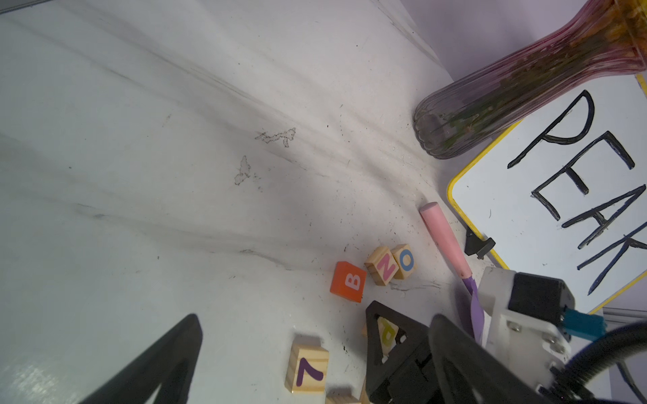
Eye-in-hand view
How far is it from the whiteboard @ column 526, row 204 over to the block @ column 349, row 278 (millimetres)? 313 millimetres.
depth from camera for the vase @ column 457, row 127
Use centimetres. 32.8 centimetres.
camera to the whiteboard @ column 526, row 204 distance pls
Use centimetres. 34.0 centimetres.
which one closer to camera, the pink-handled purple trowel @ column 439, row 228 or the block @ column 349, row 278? The block.
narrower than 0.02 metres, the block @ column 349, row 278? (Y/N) N.
